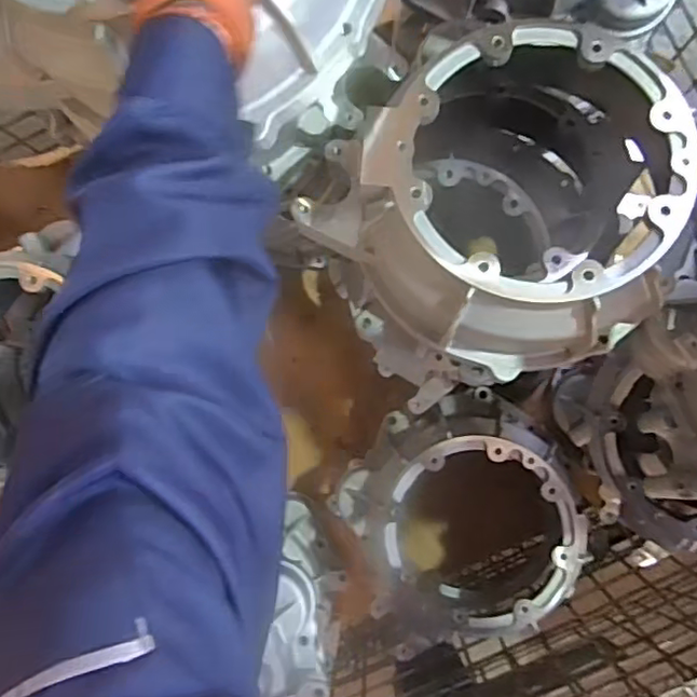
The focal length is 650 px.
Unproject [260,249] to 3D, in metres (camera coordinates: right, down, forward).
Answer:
(-0.044, -0.049, 0.323)

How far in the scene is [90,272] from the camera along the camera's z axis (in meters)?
0.28

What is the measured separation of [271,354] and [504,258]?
0.42m

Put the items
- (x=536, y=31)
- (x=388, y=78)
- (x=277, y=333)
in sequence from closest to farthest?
(x=536, y=31) → (x=388, y=78) → (x=277, y=333)

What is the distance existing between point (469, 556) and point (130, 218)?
0.93 m

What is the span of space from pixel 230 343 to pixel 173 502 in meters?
0.09

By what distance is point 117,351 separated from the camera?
273mm

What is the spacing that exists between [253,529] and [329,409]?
2.559 ft

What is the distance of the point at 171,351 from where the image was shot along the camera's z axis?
0.936 ft

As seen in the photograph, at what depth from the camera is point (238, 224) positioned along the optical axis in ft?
1.02

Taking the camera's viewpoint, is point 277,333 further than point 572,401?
Yes

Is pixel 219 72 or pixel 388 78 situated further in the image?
pixel 388 78

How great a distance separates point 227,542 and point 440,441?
610mm

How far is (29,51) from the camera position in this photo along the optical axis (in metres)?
0.47

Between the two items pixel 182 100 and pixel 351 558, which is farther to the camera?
pixel 351 558

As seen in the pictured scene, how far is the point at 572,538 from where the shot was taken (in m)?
0.82

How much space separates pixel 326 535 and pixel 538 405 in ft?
1.36

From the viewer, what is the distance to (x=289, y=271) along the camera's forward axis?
1058 millimetres

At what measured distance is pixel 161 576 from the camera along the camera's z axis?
0.22m

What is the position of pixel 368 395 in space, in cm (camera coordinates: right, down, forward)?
(3.3, 7.8, 107.9)

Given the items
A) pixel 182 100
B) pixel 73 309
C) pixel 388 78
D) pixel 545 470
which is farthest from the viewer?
pixel 545 470

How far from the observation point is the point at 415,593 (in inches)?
32.34

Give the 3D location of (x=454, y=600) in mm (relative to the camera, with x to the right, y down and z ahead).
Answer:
(149, 353, 905)
